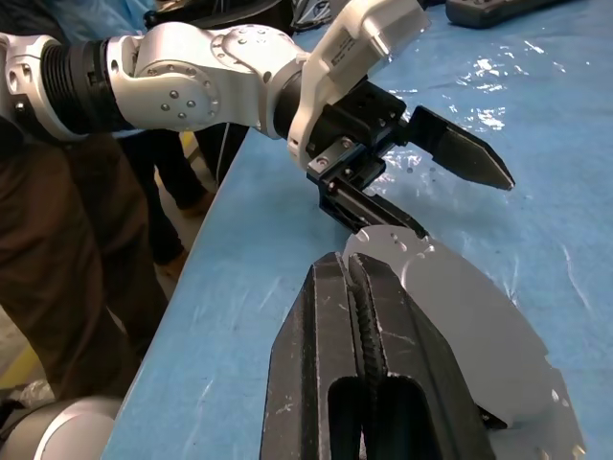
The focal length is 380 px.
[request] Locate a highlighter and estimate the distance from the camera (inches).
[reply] The camera can't see the highlighter from here.
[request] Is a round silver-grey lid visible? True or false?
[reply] True
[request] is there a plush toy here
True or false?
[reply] False
